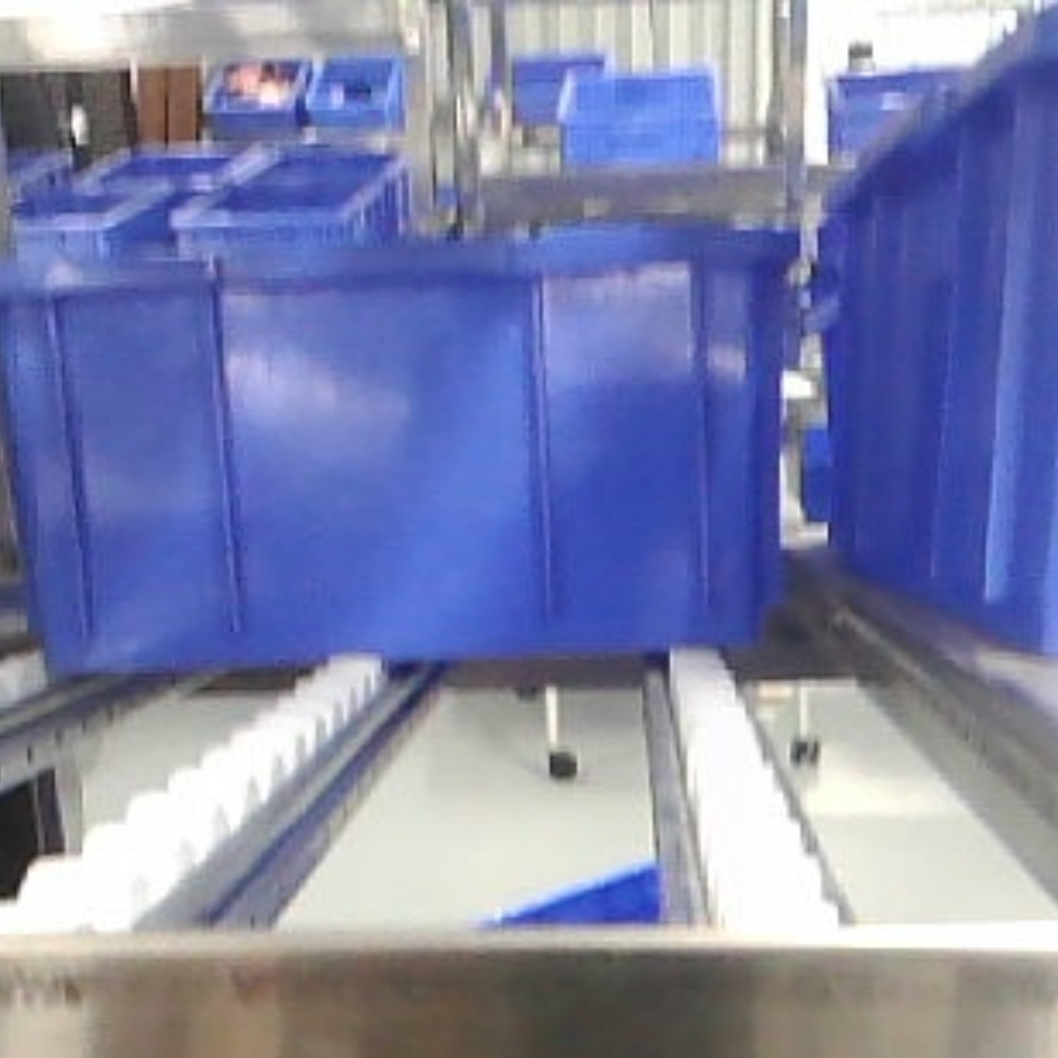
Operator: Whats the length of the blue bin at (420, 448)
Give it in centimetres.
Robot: Approx. 31.6cm.
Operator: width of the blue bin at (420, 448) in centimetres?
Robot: Approx. 16.6cm.
